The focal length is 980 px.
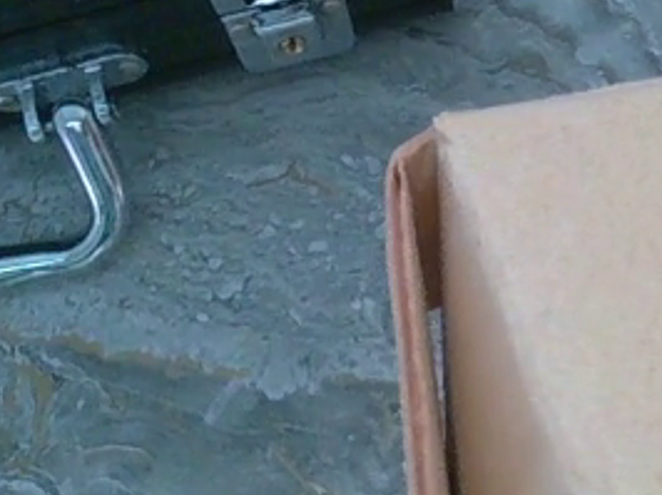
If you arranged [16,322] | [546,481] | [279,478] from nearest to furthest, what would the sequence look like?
[546,481], [279,478], [16,322]

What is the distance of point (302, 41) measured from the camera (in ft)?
0.72

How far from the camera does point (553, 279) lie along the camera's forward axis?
52 millimetres

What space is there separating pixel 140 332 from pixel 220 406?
0.03 meters

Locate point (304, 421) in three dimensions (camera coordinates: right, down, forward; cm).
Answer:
(-0.5, 3.9, 22.1)

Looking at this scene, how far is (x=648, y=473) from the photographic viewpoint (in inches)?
1.69

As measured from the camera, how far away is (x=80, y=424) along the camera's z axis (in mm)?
230

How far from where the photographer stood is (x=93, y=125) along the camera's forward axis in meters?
0.22

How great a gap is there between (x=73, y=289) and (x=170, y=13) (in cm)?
7.1

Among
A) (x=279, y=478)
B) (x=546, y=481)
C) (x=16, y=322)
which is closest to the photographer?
(x=546, y=481)

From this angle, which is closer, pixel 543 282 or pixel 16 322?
pixel 543 282

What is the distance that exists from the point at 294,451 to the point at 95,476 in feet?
0.15

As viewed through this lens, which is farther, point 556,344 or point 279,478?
point 279,478

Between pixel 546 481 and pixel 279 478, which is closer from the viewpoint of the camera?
pixel 546 481

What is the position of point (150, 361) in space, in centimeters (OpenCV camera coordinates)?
(-4.1, 2.7, 23.2)

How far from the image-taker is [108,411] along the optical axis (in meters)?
0.23

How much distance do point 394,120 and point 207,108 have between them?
0.154ft

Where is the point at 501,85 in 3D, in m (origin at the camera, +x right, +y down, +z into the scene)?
(0.042, -0.040, 0.239)

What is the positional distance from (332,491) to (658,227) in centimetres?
17.1

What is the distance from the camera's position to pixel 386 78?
24.5 cm

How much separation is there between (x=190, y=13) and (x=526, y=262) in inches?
6.82

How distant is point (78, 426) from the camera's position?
230 millimetres

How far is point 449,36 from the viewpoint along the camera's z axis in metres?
0.25
